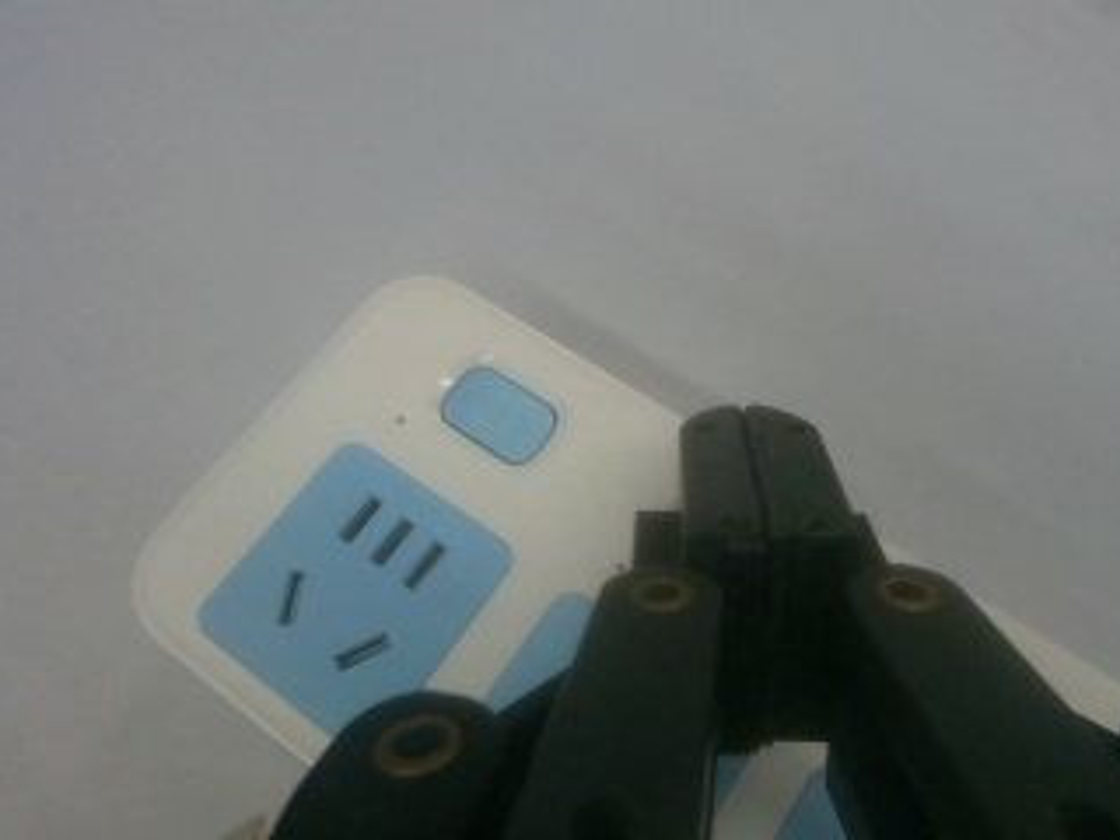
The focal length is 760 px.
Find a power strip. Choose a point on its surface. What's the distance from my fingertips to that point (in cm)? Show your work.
Where the fingertips would meet: at (734, 464), depth ≈ 11.2 cm
Power strip: at (390, 551), depth ≈ 11.2 cm
Forward = object depth - fingertip depth = 11.2 - 11.2 = 0.0 cm
Right of the fingertips ≈ -5.1 cm
Down from the fingertips ≈ 1.3 cm
Straight-line distance = √(forward² + right² + down²) = √(0.0² + (-5.1)² + 1.3²) = 5.3 cm
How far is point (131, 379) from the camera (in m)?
0.155
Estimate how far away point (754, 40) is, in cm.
18.9
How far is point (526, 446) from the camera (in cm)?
11.8
